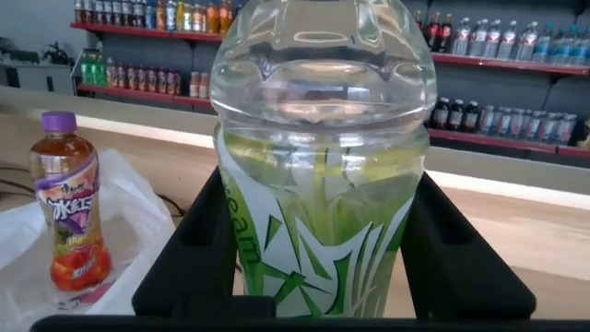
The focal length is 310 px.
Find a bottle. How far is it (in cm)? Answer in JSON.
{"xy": [64, 158], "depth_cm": 31.8}
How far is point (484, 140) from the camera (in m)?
1.633
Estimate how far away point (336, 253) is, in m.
0.085
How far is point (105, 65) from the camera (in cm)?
183.7
